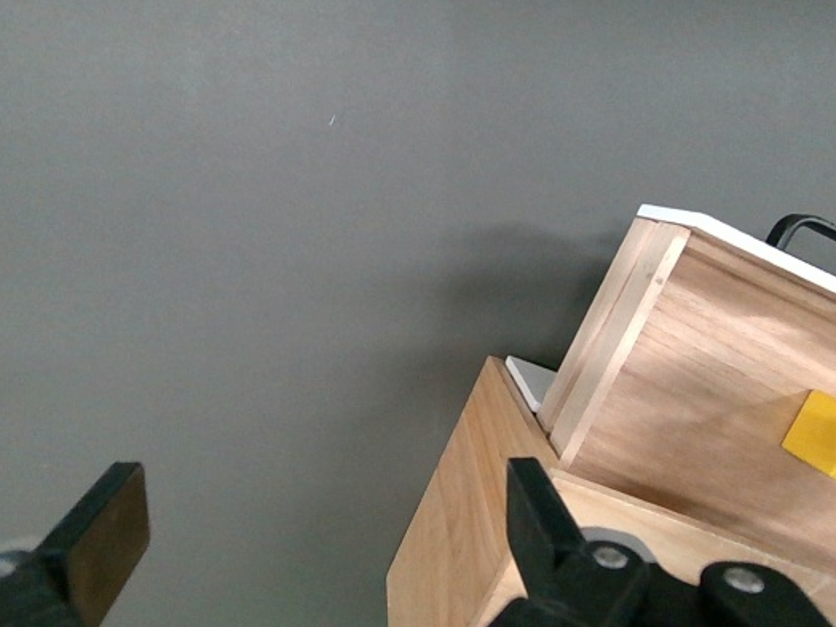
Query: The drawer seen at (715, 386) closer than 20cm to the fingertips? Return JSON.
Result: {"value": false}
